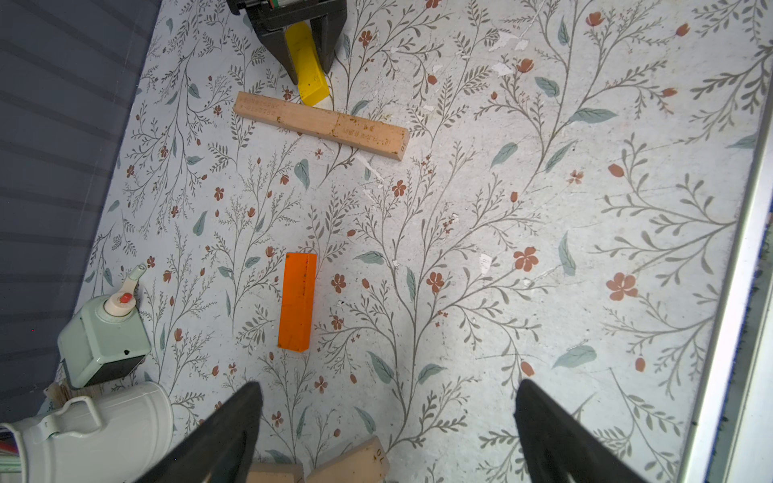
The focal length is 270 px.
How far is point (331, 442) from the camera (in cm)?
25.1
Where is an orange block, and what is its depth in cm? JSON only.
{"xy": [298, 307], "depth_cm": 26.3}
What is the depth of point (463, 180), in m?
0.24
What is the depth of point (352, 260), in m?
0.26
